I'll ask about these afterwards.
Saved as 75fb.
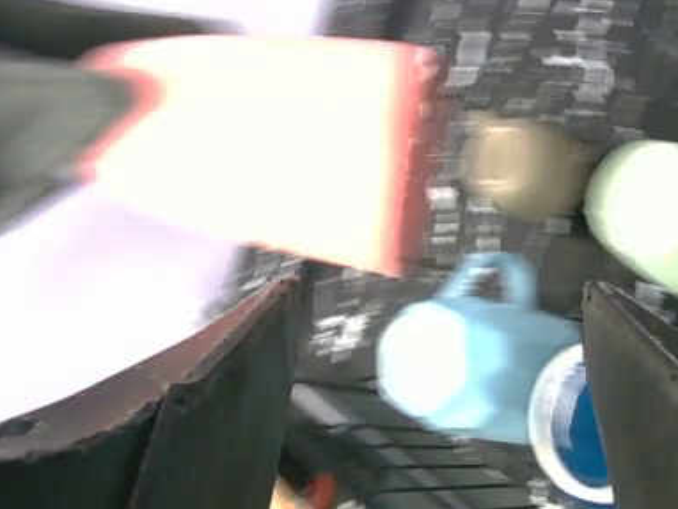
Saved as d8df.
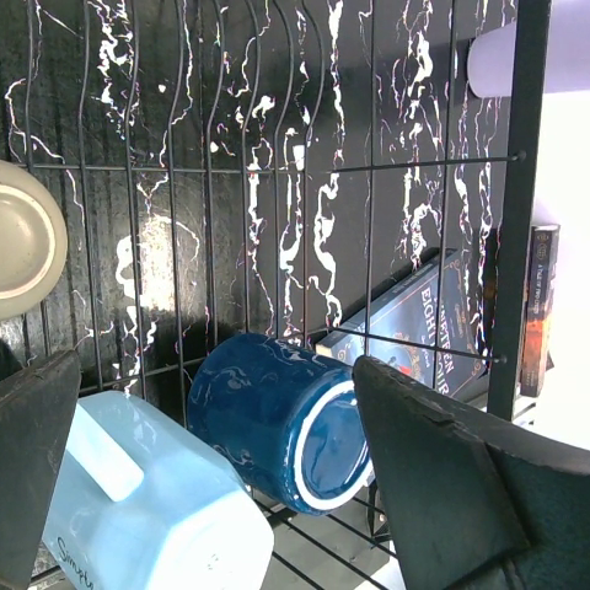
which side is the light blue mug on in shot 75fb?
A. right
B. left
A
